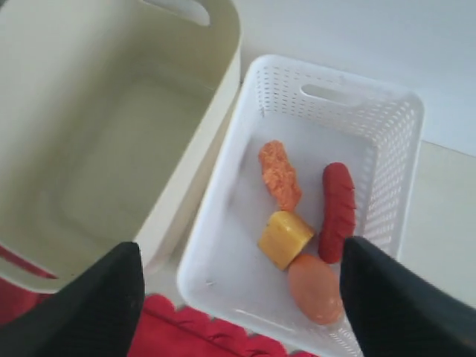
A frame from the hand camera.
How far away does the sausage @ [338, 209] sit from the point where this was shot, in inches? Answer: 13.3 in or so.
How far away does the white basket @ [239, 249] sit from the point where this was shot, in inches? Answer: 13.7 in or so.
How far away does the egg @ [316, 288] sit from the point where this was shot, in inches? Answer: 12.0 in or so.
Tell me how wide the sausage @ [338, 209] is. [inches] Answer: Somewhere near 1.1 in.
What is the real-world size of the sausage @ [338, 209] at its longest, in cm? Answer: Approximately 9.4 cm.
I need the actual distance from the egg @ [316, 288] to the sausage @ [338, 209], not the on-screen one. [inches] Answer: Somewhere around 2.9 in.
